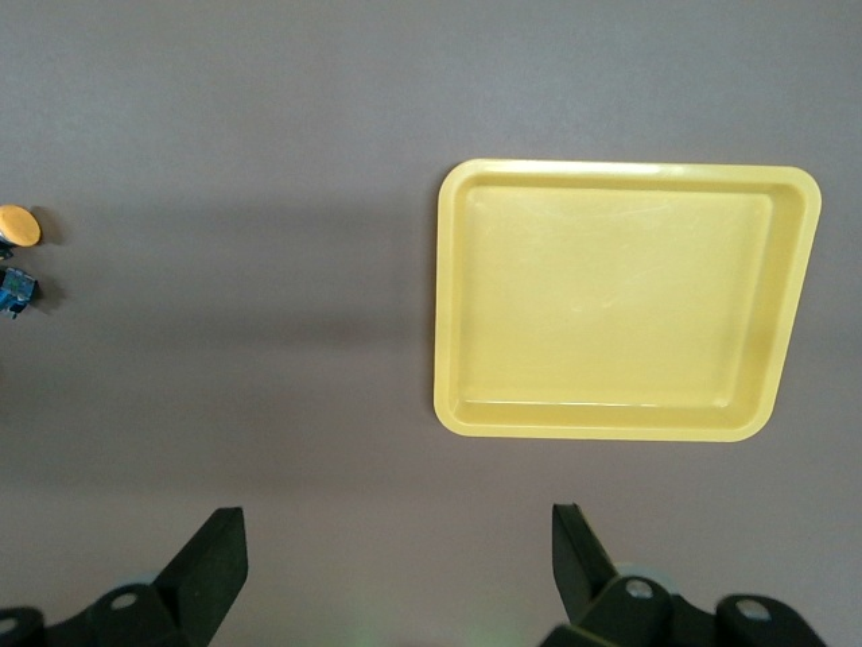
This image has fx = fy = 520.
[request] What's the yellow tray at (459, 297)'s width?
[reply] Somewhere near 0.332 meters.
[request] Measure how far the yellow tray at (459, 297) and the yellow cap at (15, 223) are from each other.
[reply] Around 0.406 meters, point to point.
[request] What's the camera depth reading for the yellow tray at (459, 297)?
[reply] Maybe 0.497 meters.
